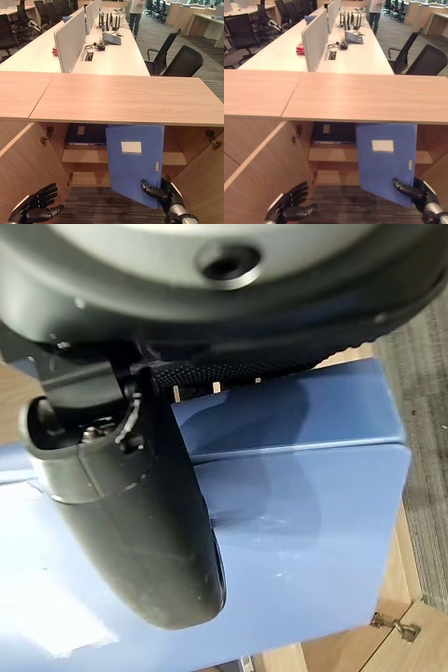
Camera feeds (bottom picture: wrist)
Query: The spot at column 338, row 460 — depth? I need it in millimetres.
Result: roughly 101 millimetres
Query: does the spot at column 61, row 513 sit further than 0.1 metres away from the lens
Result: no
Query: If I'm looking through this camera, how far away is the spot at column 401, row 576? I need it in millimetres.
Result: roughly 643 millimetres
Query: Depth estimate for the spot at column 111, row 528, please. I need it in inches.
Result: roughly 2.3 inches
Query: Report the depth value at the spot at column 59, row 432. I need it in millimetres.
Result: roughly 58 millimetres
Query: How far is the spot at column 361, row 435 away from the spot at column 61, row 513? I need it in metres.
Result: roughly 0.092 metres
